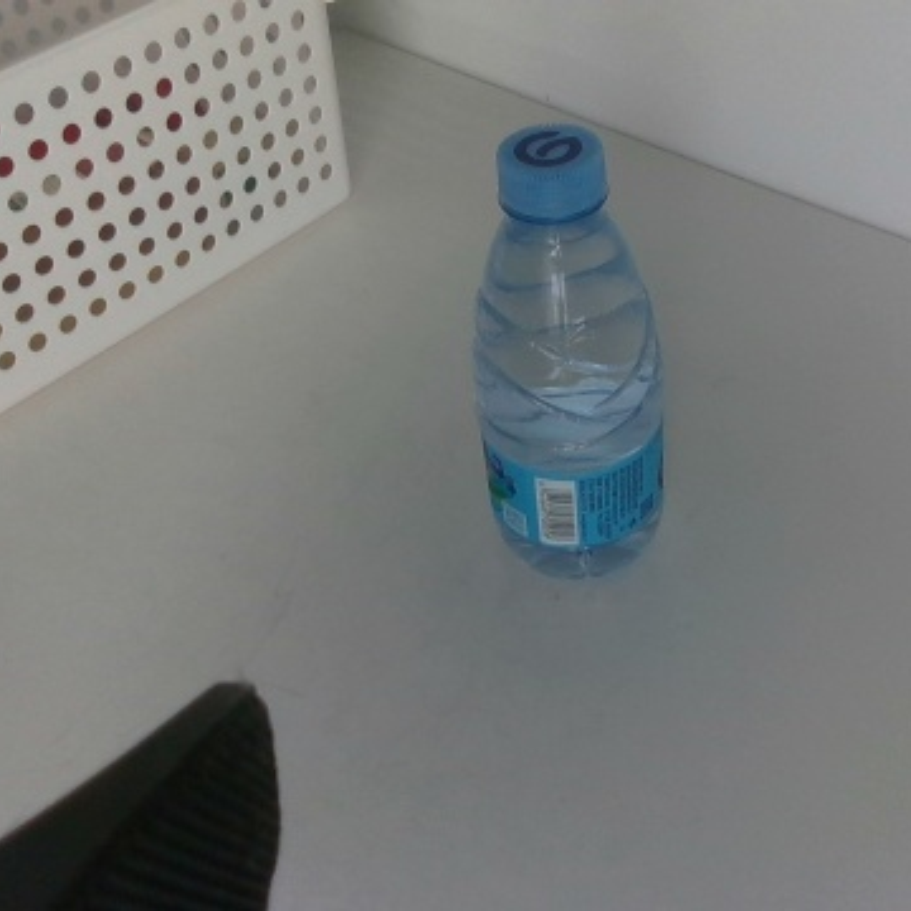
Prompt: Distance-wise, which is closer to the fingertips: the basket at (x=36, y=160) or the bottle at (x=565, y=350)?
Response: The bottle

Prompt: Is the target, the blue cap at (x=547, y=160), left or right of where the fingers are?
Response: Left

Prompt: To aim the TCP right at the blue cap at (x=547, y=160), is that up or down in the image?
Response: Up

